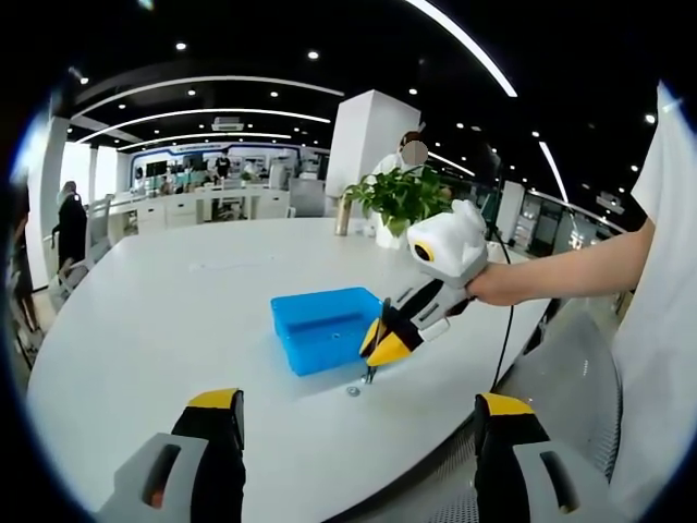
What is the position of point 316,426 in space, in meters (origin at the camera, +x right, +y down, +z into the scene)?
(-0.050, 0.154, 0.210)

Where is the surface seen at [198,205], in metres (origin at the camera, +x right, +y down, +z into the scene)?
(-1.878, -0.894, 2.033)

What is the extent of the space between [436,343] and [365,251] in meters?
0.490

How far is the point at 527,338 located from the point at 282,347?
507 mm

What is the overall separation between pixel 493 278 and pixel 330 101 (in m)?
4.341

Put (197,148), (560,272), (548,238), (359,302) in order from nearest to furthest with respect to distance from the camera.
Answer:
(560,272) < (359,302) < (197,148) < (548,238)

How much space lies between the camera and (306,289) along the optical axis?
1.588 feet

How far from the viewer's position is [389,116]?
2553mm

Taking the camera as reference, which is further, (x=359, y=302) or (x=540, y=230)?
(x=540, y=230)

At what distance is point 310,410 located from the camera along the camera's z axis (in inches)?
8.99

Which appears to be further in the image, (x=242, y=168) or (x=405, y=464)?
(x=242, y=168)

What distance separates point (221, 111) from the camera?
10.008 ft

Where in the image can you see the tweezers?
(370,369)

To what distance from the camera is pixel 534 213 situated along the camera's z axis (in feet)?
14.661

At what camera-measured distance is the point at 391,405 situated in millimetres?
250

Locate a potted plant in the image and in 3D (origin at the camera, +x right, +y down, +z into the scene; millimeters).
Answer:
(402, 201), at (128, -267, 705)

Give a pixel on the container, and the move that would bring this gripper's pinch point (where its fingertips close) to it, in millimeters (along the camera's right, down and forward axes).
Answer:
(321, 328), offset (-70, 15, 250)

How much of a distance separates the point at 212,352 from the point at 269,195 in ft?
8.469

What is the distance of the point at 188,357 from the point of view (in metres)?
0.244

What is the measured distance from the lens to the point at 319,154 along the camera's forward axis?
4626 millimetres
